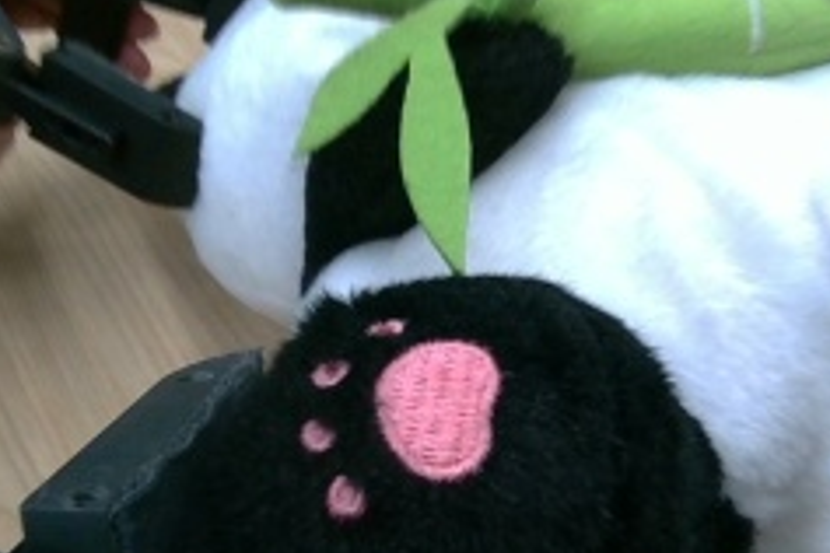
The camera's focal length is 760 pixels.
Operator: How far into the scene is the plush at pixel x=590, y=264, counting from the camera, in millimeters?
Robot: 107 millimeters
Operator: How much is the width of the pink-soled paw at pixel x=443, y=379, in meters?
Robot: 0.011 meters
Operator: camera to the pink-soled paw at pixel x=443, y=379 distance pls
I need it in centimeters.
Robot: 7.7 centimeters
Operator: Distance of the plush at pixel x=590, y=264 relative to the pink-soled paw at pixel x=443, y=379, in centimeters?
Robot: 3.8 centimeters
